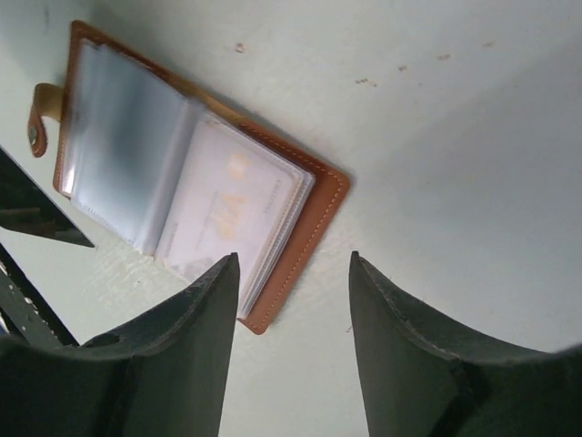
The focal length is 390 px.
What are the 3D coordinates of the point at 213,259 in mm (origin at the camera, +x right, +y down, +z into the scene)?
(-40, 22, 205)

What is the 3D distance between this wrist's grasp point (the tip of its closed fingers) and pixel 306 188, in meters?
0.04

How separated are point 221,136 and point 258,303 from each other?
8.9 centimetres

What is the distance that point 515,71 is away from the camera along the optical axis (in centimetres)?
13.7

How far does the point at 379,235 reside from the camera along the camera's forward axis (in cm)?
17.7

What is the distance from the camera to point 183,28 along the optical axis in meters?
0.18

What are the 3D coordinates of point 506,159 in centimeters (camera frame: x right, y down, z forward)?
(8.2, -2.2, 14.7)

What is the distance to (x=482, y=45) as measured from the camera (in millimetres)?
138

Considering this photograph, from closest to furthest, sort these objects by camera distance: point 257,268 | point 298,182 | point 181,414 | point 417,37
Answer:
point 181,414 → point 417,37 → point 298,182 → point 257,268

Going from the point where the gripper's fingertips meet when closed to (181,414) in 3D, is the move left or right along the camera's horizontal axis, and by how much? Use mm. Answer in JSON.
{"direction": "left", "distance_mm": 21}

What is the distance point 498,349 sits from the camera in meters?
0.07

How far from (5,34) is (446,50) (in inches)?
9.32

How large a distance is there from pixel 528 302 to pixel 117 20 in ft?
0.75

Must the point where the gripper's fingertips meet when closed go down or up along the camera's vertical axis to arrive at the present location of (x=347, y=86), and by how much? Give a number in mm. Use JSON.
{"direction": "up", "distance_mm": 71}

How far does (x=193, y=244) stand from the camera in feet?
0.68

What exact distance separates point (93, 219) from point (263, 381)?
146mm

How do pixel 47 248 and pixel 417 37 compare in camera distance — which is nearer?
pixel 417 37

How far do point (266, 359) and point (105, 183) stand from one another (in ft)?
0.45

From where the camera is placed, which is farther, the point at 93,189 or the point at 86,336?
the point at 86,336

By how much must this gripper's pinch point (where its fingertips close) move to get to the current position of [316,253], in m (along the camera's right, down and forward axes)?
(0.012, 0.000, 0.043)

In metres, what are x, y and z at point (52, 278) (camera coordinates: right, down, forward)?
(-0.174, 0.043, 0.286)

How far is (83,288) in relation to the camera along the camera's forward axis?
0.902ft

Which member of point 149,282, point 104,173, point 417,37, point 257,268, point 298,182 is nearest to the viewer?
point 417,37

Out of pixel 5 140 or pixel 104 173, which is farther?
pixel 5 140

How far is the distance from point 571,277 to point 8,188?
0.23 m

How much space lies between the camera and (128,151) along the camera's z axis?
0.20 meters

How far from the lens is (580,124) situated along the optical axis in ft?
0.44
